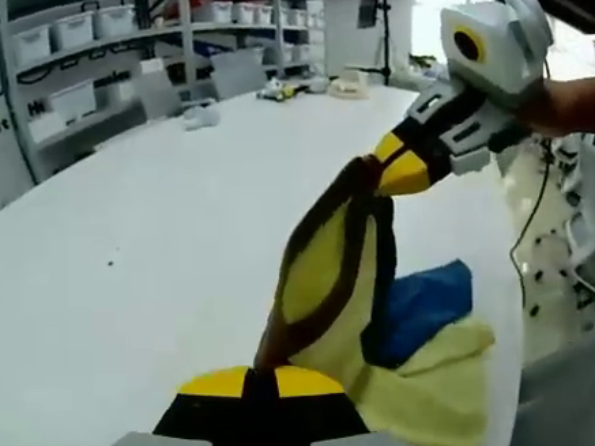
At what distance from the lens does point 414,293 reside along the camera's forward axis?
35.1 cm

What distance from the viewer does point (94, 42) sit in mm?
1308

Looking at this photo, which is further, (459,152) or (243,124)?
(243,124)

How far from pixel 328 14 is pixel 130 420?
19.225 ft

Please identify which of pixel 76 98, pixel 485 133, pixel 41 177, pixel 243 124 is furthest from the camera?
pixel 76 98

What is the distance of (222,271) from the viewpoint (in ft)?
1.249

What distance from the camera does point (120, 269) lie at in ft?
1.219

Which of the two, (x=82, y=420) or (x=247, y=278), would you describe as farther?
(x=247, y=278)

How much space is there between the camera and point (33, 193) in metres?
0.588

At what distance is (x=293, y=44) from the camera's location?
12.574ft

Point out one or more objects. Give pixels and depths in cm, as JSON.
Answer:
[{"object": "white table", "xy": [121, 263], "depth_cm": 38.3}]

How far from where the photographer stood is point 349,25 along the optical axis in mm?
4270

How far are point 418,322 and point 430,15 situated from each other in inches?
225.25

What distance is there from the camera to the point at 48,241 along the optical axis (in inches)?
16.34

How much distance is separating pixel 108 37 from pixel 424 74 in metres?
3.359

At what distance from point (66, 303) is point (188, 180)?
0.373 meters

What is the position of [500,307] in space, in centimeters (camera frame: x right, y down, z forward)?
(29.4, 11.5, 32.6)

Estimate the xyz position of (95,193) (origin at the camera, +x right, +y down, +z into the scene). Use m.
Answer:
(-0.472, -0.075, 0.562)
